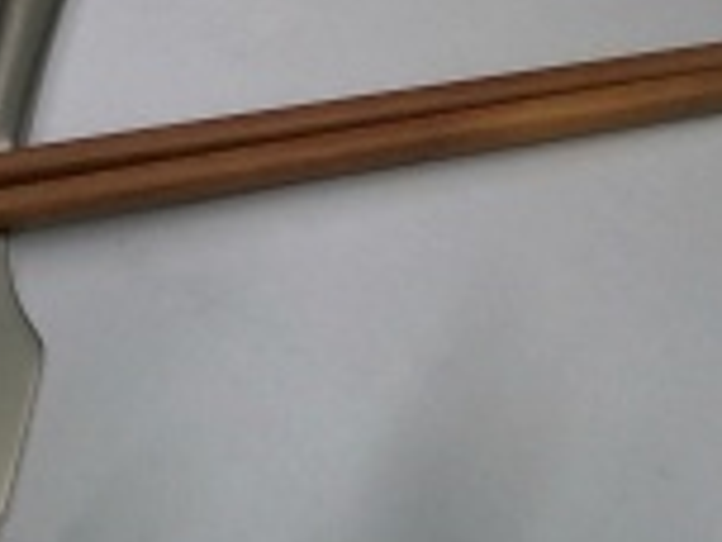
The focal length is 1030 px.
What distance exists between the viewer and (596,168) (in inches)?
7.92

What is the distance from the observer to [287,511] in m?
0.146

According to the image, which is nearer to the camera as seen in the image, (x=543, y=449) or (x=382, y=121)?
(x=543, y=449)

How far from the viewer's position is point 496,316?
0.575 ft

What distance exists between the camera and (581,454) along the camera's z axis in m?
0.164

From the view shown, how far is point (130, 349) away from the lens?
154 millimetres

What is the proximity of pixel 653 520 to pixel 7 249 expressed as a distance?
4.09 inches

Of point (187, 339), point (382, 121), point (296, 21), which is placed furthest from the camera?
point (296, 21)

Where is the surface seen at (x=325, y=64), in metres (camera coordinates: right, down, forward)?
(-0.007, -0.041, 0.201)

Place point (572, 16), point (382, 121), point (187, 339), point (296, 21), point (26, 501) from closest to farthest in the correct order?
point (26, 501), point (187, 339), point (382, 121), point (296, 21), point (572, 16)

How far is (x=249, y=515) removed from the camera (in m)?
0.144

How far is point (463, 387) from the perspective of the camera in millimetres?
166

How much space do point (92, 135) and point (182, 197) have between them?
0.024 m

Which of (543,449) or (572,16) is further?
(572,16)

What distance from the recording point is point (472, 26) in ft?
0.718

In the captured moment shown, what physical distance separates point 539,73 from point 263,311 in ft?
0.248

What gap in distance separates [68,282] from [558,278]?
0.270 feet

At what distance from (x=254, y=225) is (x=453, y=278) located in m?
0.034

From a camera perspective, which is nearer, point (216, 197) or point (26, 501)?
point (26, 501)

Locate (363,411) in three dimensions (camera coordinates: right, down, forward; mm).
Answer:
(0, 21, 158)

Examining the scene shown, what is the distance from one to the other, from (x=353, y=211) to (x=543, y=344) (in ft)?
0.124

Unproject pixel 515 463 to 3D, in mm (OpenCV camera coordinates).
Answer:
(22, 28, 160)

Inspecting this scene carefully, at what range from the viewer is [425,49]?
0.690 feet
